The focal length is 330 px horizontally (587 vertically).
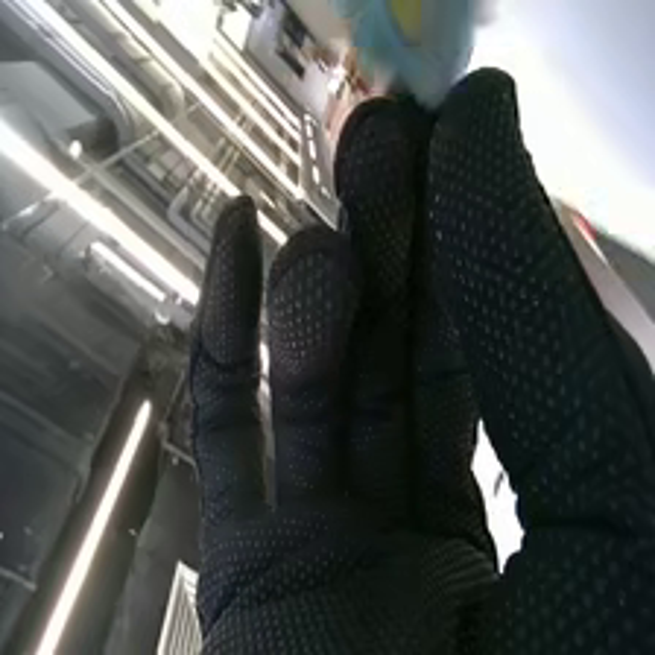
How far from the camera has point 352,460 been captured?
9.9 centimetres

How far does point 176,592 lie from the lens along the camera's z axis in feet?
6.620

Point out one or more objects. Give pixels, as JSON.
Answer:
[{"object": "pale blue flower", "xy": [396, 48]}]
